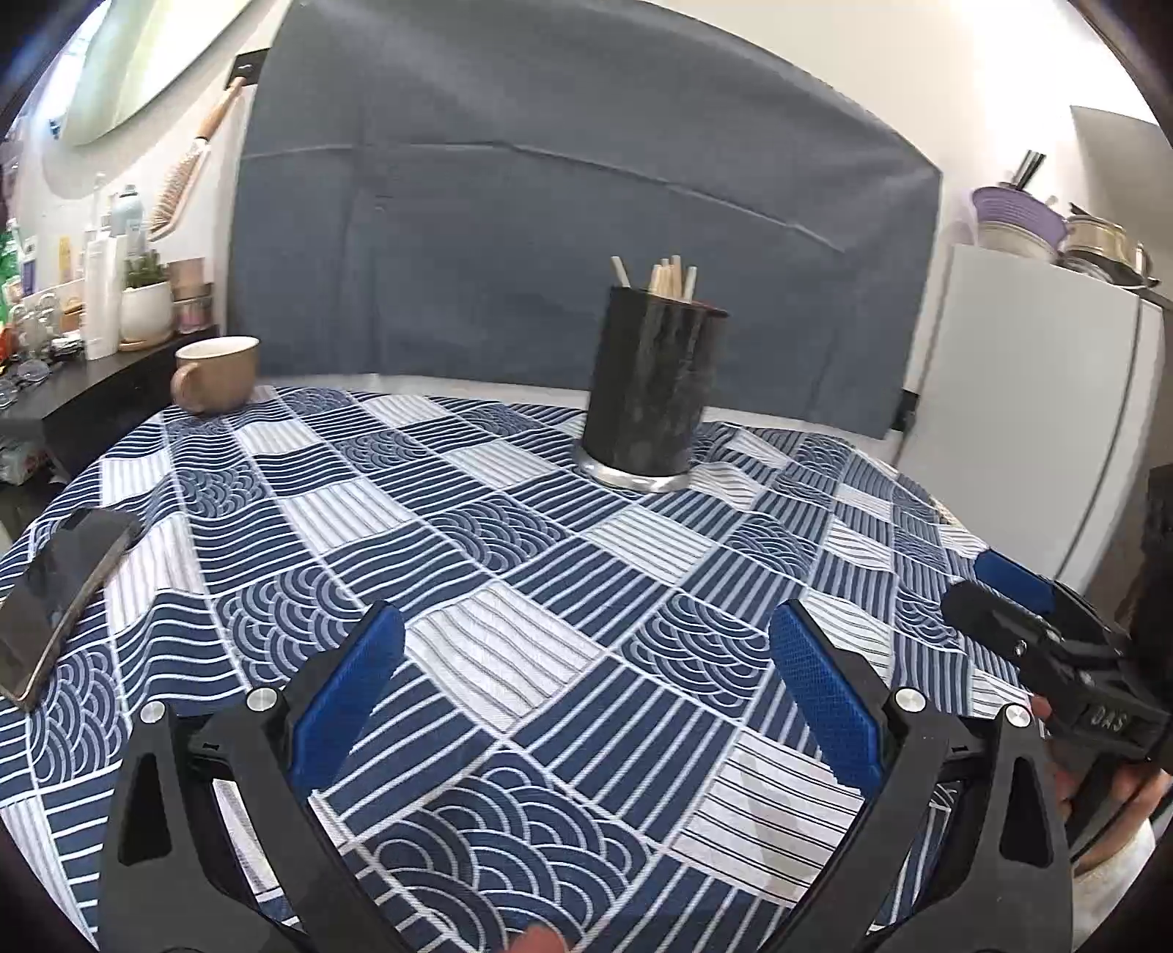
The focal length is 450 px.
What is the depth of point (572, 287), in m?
0.550
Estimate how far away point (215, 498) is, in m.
0.240
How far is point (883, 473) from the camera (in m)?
0.542
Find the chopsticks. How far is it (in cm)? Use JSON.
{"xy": [664, 276], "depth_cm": 40.6}
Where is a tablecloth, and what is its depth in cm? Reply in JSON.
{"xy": [514, 528], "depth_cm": 29.9}
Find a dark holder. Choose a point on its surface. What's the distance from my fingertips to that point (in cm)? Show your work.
Where the fingertips would meet: pixel (584, 595), depth ≈ 13.1 cm
Dark holder: pixel (653, 388), depth ≈ 35.8 cm
Ahead = object depth - fingertip depth = 35.8 - 13.1 = 22.7 cm
Right of the fingertips ≈ 5.5 cm
Down from the fingertips ≈ -10.6 cm
Distance = √(ahead² + right² + down²) = √(22.7² + 5.5² + (-10.6)²) = 25.6 cm
